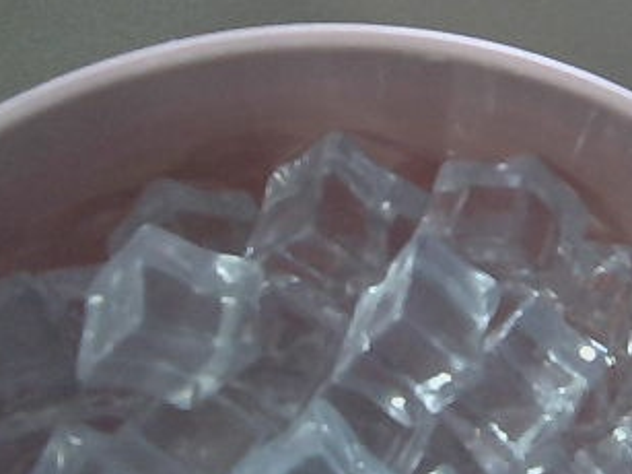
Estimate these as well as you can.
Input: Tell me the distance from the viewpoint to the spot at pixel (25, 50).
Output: I'd say 23.8 centimetres.
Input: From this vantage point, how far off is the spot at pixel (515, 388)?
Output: It's 17.3 centimetres away.
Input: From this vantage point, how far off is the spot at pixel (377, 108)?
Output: Maybe 16.1 centimetres.
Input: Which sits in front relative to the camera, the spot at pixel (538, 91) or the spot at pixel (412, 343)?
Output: The spot at pixel (538, 91), I think.
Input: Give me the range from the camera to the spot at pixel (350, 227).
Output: The camera is 17.8 centimetres from the spot at pixel (350, 227).
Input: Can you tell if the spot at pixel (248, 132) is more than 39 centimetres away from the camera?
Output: no
